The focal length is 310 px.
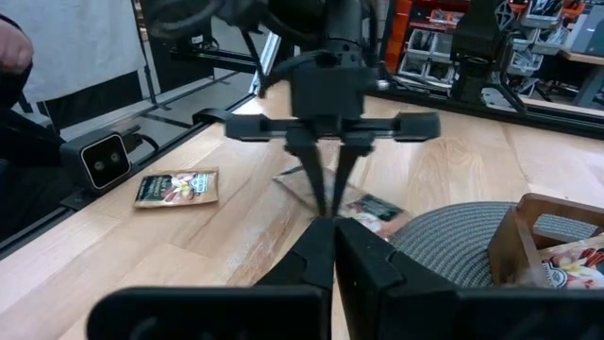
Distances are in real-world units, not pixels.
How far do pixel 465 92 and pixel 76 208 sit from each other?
23.24 inches

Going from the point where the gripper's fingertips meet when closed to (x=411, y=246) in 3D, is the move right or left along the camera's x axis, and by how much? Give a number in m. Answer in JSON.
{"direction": "right", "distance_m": 0.084}

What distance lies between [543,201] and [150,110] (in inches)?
103.64

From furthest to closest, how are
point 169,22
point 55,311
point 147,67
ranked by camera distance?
1. point 147,67
2. point 169,22
3. point 55,311

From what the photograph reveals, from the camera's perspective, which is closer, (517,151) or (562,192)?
(562,192)

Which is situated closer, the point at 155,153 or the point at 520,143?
the point at 155,153

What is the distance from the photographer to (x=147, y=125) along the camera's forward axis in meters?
2.182

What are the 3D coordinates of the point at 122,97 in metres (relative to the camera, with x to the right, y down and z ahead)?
(-1.310, -0.528, 2.190)

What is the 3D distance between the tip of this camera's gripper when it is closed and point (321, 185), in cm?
17.3

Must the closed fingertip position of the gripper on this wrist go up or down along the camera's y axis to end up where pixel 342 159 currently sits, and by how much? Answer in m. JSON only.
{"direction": "up", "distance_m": 0.029}

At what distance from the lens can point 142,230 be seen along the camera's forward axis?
0.853ft

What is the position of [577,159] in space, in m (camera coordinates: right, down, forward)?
(0.393, -0.017, 0.434)

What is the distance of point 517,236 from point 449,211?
0.317 ft

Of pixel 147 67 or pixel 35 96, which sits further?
pixel 147 67

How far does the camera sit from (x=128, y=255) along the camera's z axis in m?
0.237

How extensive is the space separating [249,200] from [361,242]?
9.25 inches

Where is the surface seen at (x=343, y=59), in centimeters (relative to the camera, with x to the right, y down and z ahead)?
(3.3, -9.2, 25.0)

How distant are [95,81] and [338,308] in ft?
7.652

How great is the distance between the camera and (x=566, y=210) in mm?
227

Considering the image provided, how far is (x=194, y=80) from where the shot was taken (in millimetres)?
2890

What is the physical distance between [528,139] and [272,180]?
16.69 inches

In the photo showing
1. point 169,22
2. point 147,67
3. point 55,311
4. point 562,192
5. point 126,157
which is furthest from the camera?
point 147,67

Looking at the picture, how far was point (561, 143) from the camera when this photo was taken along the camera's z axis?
478 millimetres

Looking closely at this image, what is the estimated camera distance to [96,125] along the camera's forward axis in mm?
2016

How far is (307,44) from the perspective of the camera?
0.257m

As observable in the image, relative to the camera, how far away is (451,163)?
1.305 ft

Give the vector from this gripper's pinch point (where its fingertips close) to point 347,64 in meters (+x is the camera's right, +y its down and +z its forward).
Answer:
(0.025, -0.105, 0.138)
